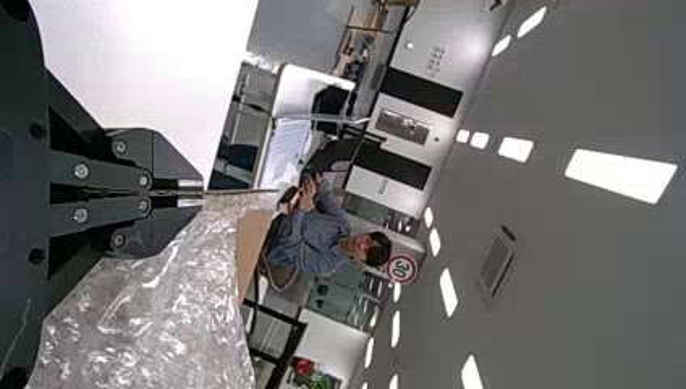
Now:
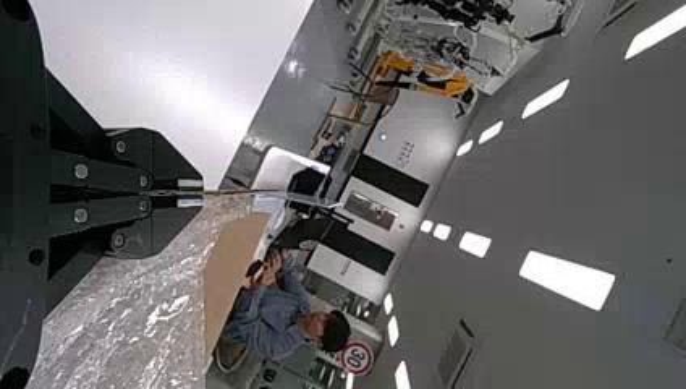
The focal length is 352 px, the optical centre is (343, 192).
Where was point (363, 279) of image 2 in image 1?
[401, 196]
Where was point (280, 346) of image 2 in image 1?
[326, 264]
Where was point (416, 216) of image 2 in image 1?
[451, 127]
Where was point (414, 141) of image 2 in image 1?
[445, 46]
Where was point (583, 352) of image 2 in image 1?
[634, 247]
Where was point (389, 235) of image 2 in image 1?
[424, 150]
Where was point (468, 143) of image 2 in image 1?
[505, 39]
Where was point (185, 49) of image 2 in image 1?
out of view
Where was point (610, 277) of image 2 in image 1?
[671, 168]
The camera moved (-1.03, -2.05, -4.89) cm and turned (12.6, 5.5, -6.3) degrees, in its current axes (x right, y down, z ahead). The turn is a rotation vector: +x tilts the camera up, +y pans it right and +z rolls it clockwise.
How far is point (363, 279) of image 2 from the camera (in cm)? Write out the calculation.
Same point in image 1: (401, 196)
Lens distortion: small
Without the rotation = (401, 196) rotated by (-12.6, -5.5, 6.3) degrees = (363, 279)
Parallax in x = 363 - 363 = 0 px, too small to triangulate
Estimated depth: about 841.5 cm
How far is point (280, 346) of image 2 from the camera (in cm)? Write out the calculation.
Same point in image 1: (326, 264)
Lens distortion: small
Without the rotation = (326, 264) rotated by (-12.6, -5.5, 6.3) degrees = (276, 347)
Parallax in x = 276 - 280 = -4 px, too small to triangulate
Estimated depth: about 191.3 cm
